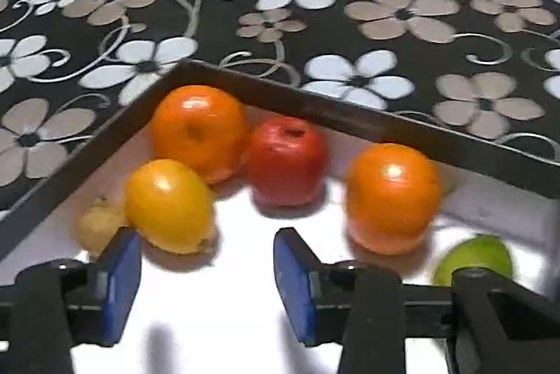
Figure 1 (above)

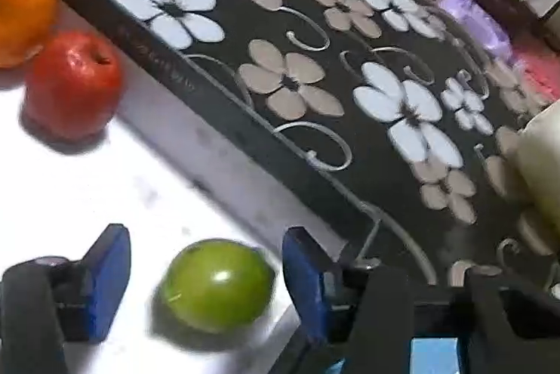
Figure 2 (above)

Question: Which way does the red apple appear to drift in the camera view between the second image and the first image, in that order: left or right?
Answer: Right.

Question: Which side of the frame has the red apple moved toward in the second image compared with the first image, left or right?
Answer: Left.

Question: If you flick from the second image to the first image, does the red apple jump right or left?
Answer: Right.

